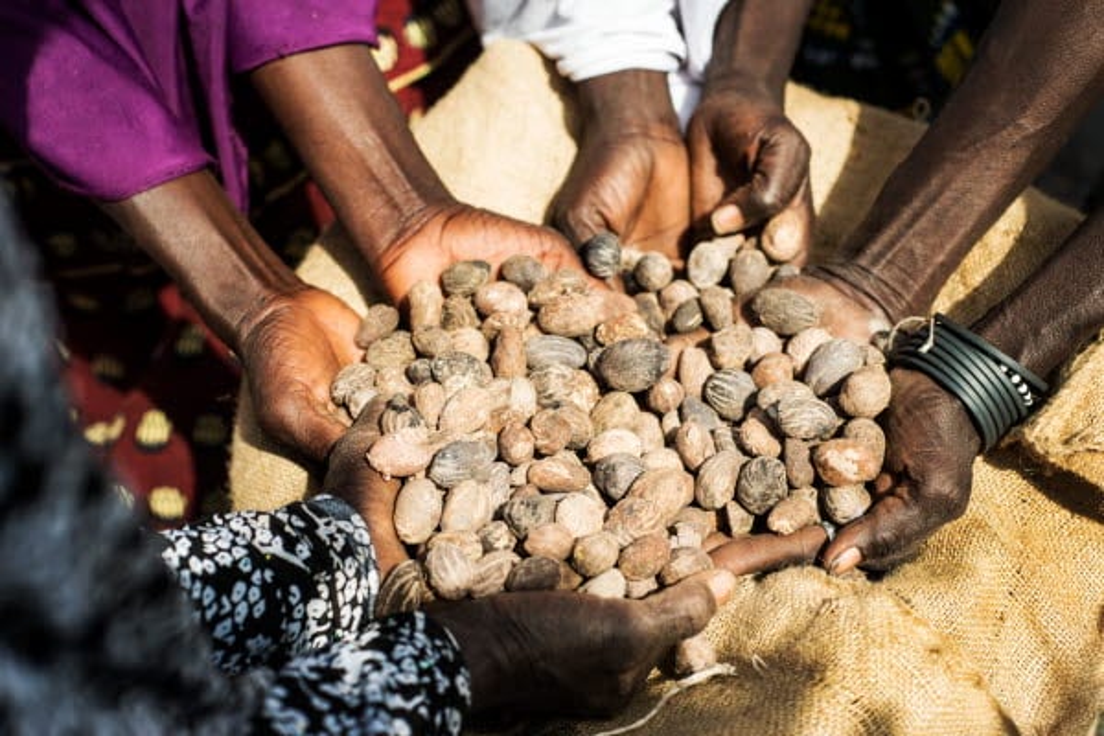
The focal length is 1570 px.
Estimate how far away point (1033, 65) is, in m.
0.78
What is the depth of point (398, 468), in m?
0.73
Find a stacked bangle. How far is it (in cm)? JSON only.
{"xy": [974, 376], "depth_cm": 73.5}
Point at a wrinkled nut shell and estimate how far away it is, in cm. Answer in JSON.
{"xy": [784, 311], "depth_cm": 79.7}
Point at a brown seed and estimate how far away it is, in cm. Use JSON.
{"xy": [633, 365], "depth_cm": 77.3}
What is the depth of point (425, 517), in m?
0.71
